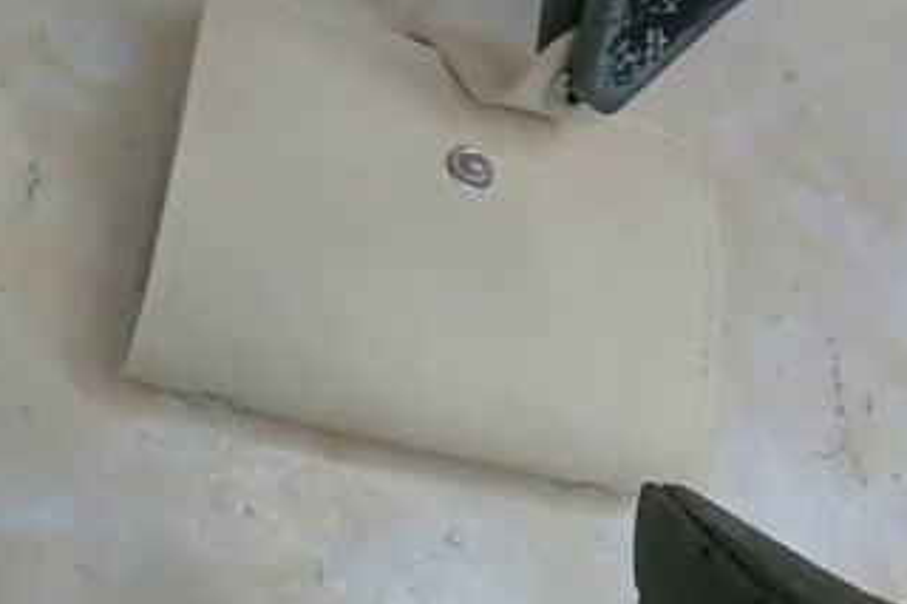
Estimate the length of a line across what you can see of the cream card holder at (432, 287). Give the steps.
Physical size ~ 6.4 cm
Edges: (405, 443), (482, 103)
Apparent size = sqrt((482 - 405)**2 + (443 - 103)**2) = 349 px
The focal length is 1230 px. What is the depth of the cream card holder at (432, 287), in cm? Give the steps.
Depth = focal length * physical size / apparent size = 1230 * 6.4 / 349 = 22.6 cm
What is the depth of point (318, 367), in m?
0.20
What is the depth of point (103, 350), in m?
0.21
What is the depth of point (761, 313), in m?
0.26
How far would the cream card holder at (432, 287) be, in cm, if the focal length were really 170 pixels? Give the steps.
Depth = focal length * physical size / apparent size = 170 * 6.4 / 349 = 3.1 cm
